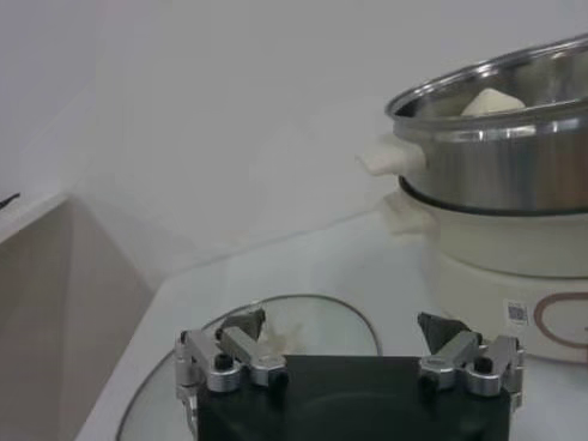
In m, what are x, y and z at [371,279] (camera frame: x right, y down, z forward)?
(0.105, 0.079, 0.520)

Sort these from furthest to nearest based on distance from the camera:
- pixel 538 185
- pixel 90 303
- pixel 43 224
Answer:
1. pixel 90 303
2. pixel 43 224
3. pixel 538 185

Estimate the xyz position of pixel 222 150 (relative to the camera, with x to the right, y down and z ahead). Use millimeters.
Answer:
(-117, -116, 666)

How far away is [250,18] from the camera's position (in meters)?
0.589

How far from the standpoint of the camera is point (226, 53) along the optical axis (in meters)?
0.609

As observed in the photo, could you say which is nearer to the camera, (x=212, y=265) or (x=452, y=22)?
(x=452, y=22)

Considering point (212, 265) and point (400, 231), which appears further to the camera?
point (212, 265)

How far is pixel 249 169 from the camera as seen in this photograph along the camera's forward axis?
2.223 ft

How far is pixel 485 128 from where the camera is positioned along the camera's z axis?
0.249m

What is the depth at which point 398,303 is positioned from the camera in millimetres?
460

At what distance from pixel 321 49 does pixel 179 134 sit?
264 mm

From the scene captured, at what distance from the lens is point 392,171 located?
31.7cm

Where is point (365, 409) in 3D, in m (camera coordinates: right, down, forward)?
(0.024, 0.063, 0.129)

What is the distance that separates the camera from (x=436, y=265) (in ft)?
1.255

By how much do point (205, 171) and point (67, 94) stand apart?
23.3 centimetres

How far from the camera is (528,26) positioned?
57.8 centimetres

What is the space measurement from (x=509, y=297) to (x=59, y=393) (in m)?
0.913

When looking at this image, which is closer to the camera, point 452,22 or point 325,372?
point 325,372

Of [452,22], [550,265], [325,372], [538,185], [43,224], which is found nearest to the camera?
[325,372]

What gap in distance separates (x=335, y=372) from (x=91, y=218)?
2.199 feet

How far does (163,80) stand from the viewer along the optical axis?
0.625 m

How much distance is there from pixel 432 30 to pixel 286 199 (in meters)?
0.357

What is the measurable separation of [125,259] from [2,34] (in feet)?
1.259
